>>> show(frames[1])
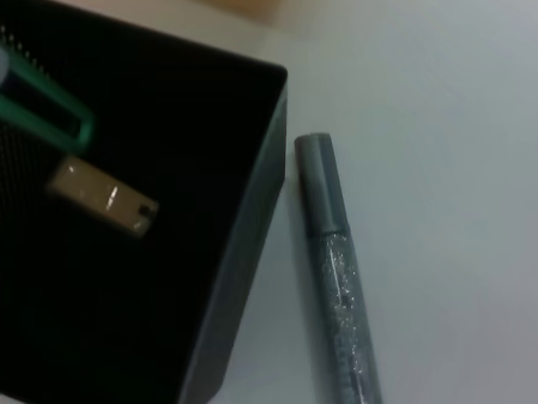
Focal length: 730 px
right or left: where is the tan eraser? Left.
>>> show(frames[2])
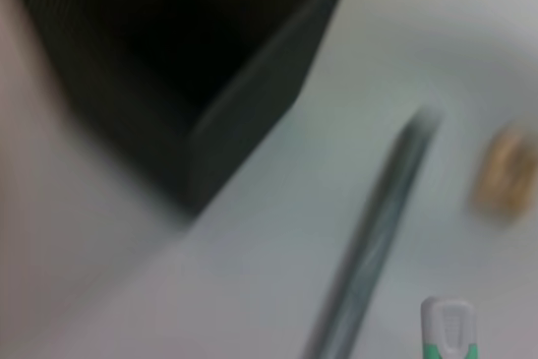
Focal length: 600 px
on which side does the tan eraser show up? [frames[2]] Right.
